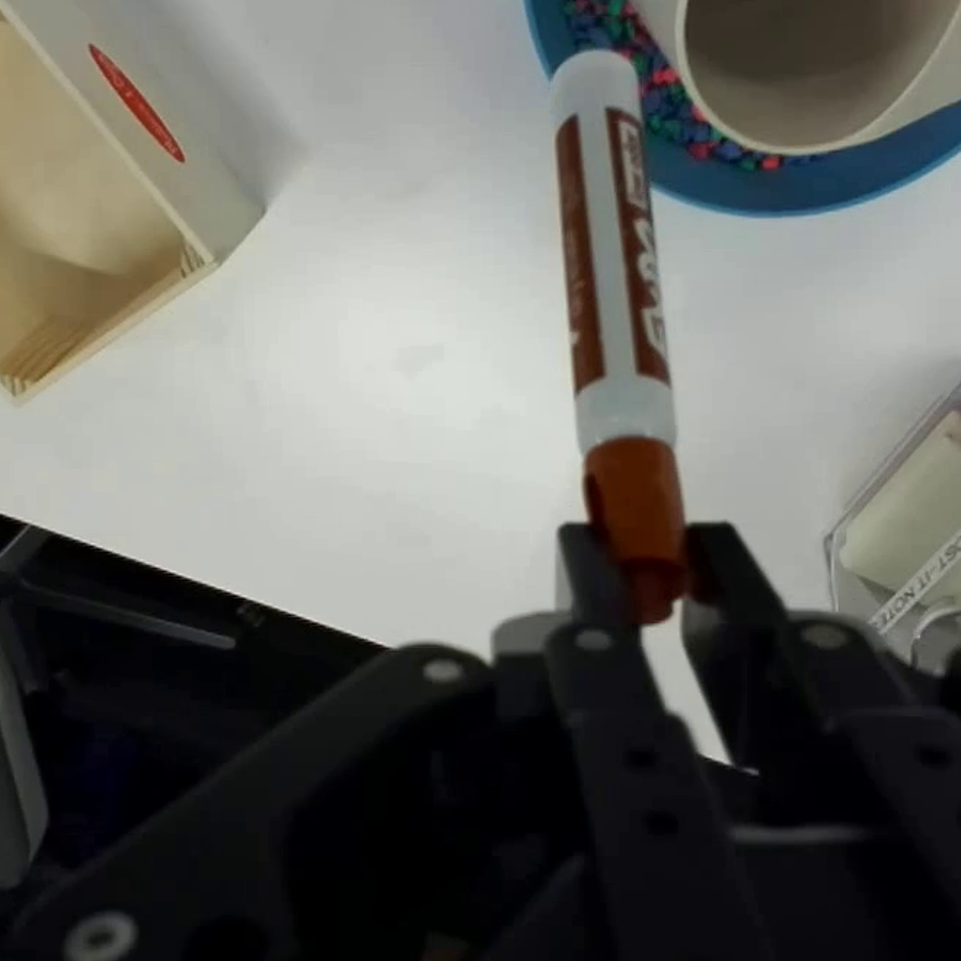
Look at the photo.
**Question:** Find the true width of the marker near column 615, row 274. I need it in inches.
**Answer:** 0.6

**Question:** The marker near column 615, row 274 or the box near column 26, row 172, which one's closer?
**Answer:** marker

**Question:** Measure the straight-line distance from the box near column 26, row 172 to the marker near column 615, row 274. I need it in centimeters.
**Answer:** 39.0

